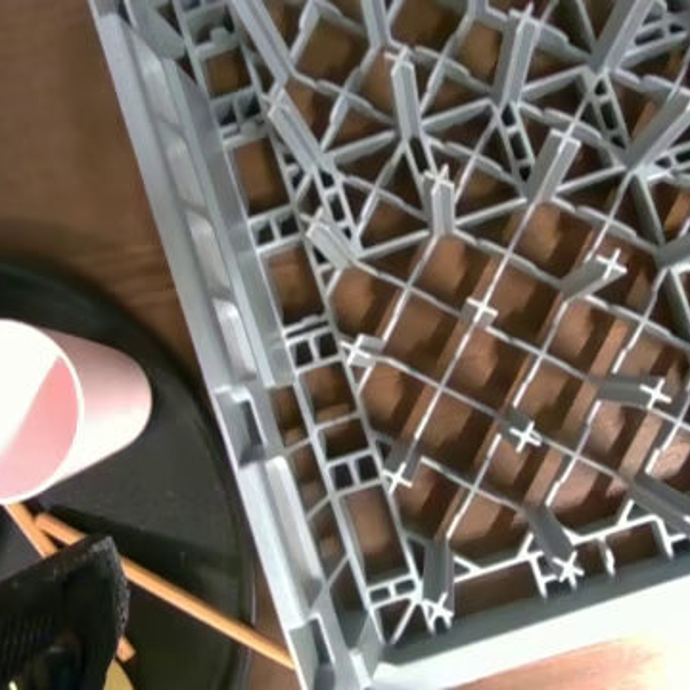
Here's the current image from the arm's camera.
Query: Would a gripper entering from the right border of the photo reach the pink plastic cup sooner than one entering from the left border?
Result: no
Query: To approach the pink plastic cup from its side facing away from the gripper, should you come in from the right or left, in the camera's view?
Result: left
